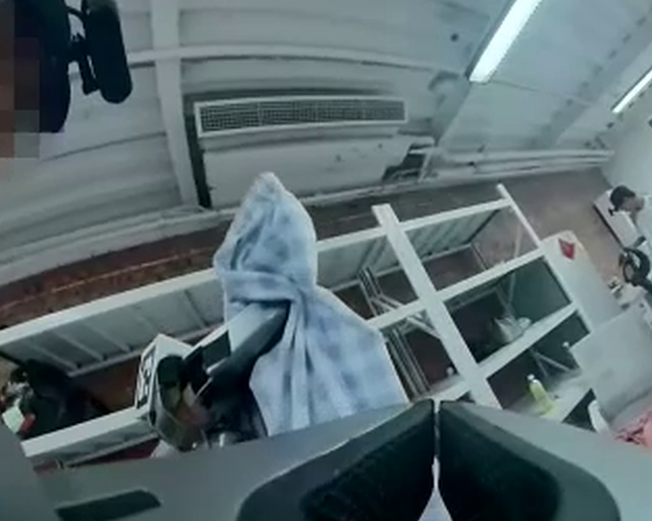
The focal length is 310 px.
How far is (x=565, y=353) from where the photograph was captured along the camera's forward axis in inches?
70.20

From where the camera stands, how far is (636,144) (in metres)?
3.343

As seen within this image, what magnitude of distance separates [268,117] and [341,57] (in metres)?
0.529

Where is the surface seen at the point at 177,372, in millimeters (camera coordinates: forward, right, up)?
(255, -123, -88)

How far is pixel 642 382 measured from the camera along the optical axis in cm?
103.4

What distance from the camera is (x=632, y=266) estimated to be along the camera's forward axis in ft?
3.567

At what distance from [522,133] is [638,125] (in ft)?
9.207

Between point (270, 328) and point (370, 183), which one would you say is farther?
point (370, 183)

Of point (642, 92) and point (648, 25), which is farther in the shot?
point (642, 92)

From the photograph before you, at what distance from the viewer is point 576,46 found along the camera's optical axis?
1.980 m

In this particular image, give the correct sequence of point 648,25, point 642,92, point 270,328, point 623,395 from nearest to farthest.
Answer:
point 270,328, point 623,395, point 648,25, point 642,92

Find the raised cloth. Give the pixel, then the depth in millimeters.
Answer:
[293, 318], 221 millimeters

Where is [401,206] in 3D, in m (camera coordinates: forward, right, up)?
(2.714, 0.653, 0.483)

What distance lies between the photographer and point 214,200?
7.035 ft

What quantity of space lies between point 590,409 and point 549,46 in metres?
2.966

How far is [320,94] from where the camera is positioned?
2072mm

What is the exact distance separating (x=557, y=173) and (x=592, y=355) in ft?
11.659

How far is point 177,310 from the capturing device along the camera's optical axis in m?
1.570
